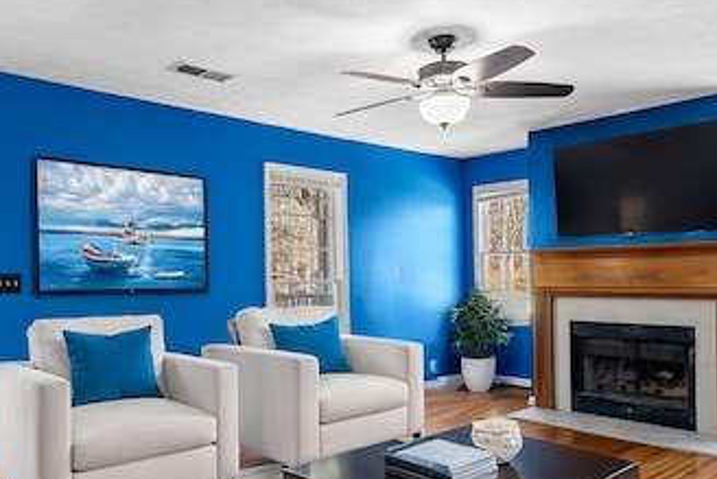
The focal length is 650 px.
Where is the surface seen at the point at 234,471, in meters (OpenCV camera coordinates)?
(-0.62, 1.15, 3.13)

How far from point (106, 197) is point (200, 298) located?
977 mm

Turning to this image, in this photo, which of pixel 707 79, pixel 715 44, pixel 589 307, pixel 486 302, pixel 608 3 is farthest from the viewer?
pixel 486 302

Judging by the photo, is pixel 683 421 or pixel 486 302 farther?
pixel 486 302

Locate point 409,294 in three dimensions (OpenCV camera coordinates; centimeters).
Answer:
(47, 53, 626)

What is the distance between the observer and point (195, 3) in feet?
9.73

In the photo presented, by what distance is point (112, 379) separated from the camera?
3.13 metres

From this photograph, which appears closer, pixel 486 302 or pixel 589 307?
pixel 589 307

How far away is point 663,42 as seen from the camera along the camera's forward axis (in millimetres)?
3758

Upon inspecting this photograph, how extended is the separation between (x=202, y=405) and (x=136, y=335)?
1.74ft

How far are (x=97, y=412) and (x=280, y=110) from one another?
8.81 ft

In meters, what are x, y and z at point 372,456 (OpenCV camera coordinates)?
(0.05, 0.87, 2.58)

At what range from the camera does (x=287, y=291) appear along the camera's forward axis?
536 cm

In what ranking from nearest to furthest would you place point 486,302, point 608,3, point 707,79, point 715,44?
point 608,3, point 715,44, point 707,79, point 486,302

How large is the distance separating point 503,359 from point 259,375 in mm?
3628

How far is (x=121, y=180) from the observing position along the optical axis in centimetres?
419

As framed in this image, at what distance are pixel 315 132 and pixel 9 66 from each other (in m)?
2.51

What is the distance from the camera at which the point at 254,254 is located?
499 cm

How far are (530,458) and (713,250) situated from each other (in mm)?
2828

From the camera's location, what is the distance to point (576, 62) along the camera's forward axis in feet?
13.2

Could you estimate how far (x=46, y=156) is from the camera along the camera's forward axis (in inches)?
152

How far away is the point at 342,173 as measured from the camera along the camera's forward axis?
5736 millimetres

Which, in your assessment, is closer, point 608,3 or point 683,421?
point 608,3
